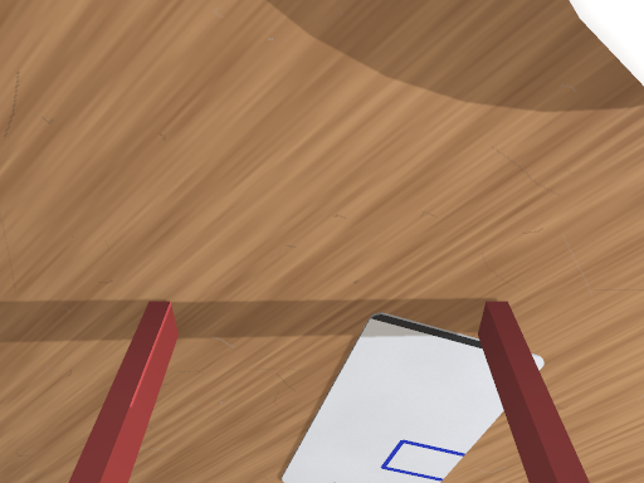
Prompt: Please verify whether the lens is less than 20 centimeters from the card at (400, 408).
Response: yes

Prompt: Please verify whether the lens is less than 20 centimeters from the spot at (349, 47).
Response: yes

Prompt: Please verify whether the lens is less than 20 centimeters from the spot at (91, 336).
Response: yes

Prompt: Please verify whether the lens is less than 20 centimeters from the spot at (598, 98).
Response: yes

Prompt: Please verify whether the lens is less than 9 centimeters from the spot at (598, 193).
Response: no

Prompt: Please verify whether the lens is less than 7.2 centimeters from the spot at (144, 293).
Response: no

